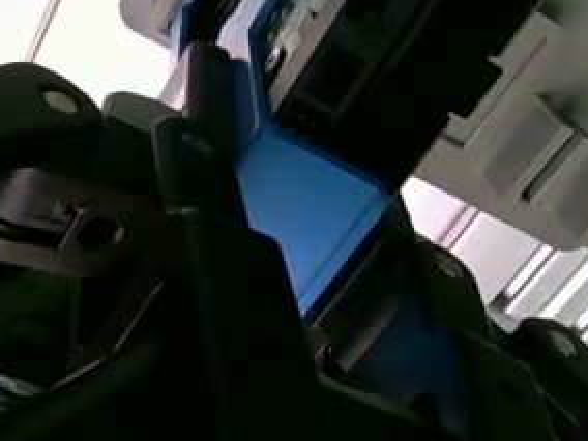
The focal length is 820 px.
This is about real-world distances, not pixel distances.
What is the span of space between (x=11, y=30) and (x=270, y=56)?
0.174m

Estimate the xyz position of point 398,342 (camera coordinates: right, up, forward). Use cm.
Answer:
(1.5, -1.7, 11.9)

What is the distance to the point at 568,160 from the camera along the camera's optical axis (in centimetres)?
29.4

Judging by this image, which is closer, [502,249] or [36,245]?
[36,245]

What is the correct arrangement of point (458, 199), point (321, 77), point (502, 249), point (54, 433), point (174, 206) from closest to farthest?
point (54, 433) < point (174, 206) < point (321, 77) < point (458, 199) < point (502, 249)

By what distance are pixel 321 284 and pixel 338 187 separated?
18 mm

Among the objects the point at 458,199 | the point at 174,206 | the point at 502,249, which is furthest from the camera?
the point at 502,249

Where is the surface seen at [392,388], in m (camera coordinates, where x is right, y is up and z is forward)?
(0.013, -0.023, 0.115)

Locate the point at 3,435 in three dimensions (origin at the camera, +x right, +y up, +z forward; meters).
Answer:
(-0.025, -0.018, 0.068)

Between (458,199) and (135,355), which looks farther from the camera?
(458,199)

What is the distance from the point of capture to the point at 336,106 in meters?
0.128

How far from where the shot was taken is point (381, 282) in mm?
133

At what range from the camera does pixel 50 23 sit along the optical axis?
283mm

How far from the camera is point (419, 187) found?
32.9cm

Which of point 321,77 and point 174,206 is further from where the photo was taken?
point 321,77

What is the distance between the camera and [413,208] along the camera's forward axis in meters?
0.334

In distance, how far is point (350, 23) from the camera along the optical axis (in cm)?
12.5

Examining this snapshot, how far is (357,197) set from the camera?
13.1 centimetres

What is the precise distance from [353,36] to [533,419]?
0.061 metres

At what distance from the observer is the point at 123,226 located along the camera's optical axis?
0.368 feet

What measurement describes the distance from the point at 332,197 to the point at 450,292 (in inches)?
0.93
